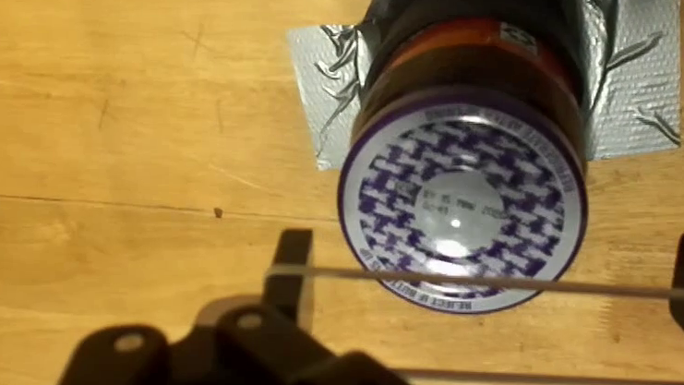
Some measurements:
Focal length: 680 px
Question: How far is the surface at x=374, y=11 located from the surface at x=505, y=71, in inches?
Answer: 5 in

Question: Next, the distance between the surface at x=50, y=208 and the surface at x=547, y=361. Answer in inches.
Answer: 11 in

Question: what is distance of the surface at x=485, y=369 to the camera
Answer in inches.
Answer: 15 in

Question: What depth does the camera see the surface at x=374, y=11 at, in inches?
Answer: 12 in

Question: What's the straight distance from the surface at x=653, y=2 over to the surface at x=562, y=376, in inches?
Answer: 8 in

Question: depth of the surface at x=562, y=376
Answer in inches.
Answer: 15 in

